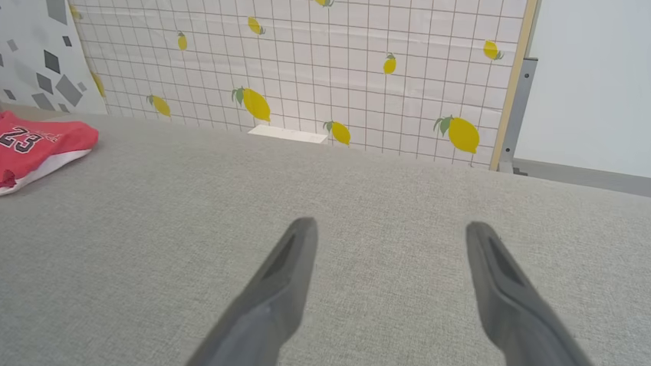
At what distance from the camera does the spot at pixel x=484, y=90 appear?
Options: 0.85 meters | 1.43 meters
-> 0.85 meters
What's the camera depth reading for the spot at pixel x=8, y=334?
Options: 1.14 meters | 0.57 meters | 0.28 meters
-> 0.28 meters
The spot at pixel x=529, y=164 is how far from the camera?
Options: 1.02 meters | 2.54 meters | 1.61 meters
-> 1.02 meters
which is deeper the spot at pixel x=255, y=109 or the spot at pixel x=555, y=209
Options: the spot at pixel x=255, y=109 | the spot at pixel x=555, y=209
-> the spot at pixel x=255, y=109
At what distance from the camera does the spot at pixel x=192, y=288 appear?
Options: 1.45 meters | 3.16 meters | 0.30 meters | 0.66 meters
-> 0.30 meters
